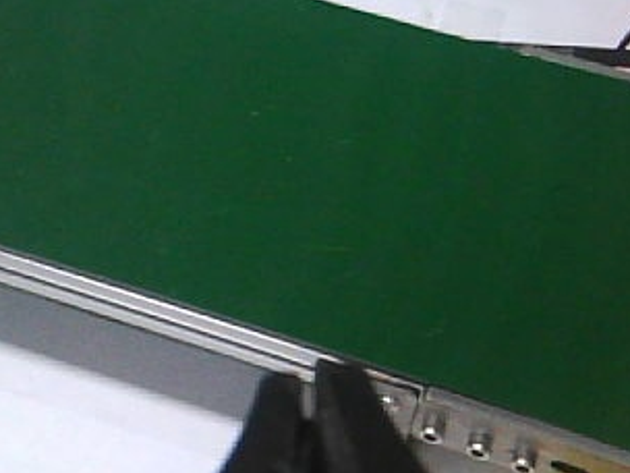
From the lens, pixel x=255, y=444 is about 9cm away.
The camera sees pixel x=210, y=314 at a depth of 32cm.
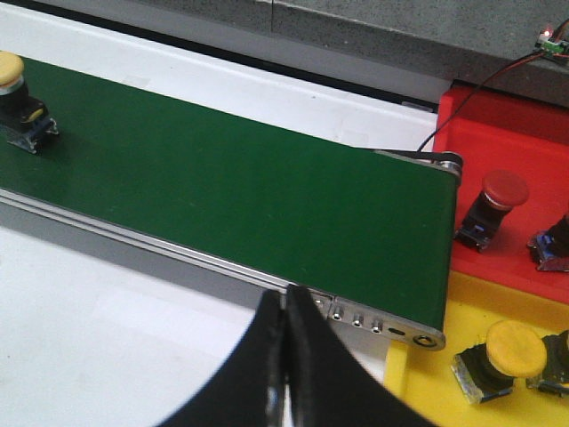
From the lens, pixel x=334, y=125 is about 52cm away.
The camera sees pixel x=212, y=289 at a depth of 38cm.
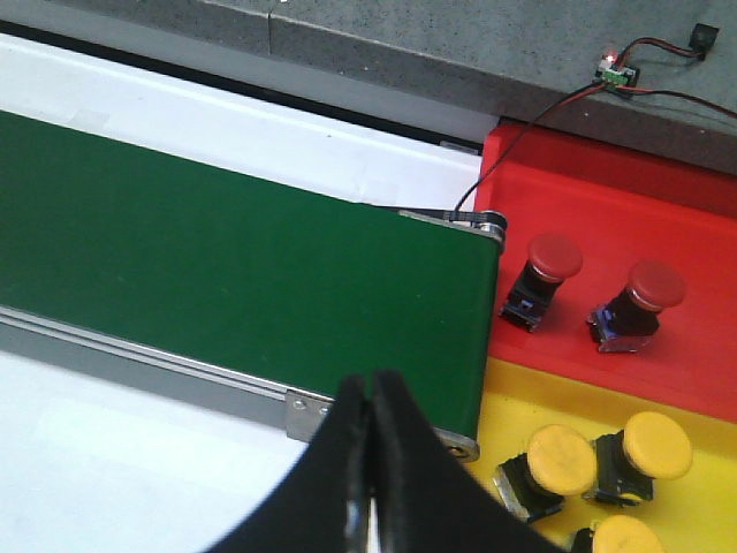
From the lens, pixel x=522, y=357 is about 39cm away.
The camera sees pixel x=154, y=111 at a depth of 54cm.
